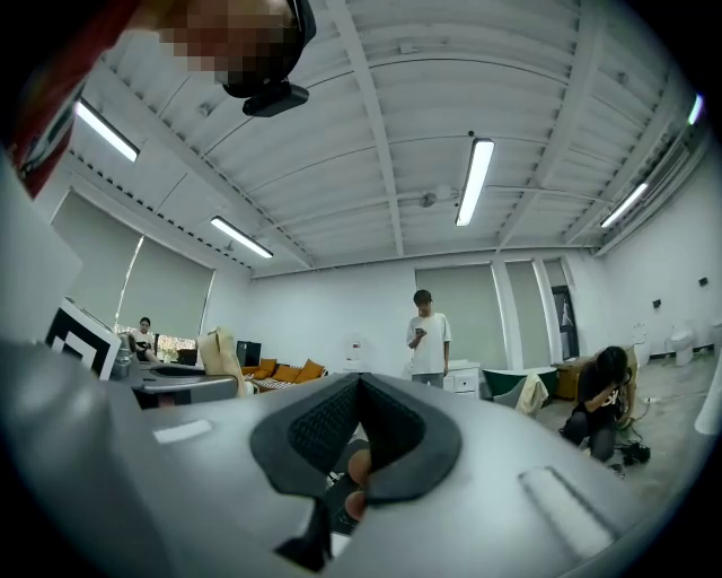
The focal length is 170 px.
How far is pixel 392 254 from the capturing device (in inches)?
120.99

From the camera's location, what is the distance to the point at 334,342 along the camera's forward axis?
3032 millimetres

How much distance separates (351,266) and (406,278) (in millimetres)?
1118

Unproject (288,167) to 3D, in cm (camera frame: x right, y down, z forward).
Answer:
(-78.6, -131.1, 152.8)

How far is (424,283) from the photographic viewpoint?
3062 mm

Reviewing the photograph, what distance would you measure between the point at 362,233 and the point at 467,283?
83.31 inches

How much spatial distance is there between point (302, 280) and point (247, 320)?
1767 mm

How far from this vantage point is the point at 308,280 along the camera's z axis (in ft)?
11.733

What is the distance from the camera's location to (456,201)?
196.2cm

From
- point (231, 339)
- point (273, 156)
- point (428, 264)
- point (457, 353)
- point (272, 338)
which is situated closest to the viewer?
point (231, 339)

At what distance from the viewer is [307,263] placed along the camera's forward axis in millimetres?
3327

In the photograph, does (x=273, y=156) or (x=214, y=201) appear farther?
(x=214, y=201)

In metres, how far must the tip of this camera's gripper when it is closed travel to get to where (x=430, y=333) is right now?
1.868

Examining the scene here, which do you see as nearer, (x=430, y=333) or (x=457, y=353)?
(x=430, y=333)

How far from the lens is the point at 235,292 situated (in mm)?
3522

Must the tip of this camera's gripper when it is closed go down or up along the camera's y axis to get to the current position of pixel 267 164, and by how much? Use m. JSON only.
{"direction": "up", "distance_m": 1.391}

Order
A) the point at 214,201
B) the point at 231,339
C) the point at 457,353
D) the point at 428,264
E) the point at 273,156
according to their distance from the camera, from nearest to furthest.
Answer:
the point at 231,339
the point at 273,156
the point at 214,201
the point at 457,353
the point at 428,264

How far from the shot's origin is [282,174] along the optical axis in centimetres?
160.2

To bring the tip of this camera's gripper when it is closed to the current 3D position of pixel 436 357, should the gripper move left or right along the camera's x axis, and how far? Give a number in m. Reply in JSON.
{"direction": "right", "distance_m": 0.820}

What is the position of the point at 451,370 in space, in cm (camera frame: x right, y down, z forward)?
(121.2, 109.0, 200.9)

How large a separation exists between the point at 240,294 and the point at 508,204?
551.7 cm

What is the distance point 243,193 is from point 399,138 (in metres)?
1.945

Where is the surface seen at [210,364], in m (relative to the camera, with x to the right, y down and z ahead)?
(-0.165, 0.082, 0.142)

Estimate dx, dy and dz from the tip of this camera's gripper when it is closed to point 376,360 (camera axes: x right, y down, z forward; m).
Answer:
(0.258, 1.150, 2.649)

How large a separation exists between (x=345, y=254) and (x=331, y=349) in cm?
183.9

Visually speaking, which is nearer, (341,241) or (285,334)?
(341,241)

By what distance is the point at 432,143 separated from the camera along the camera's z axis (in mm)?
1278
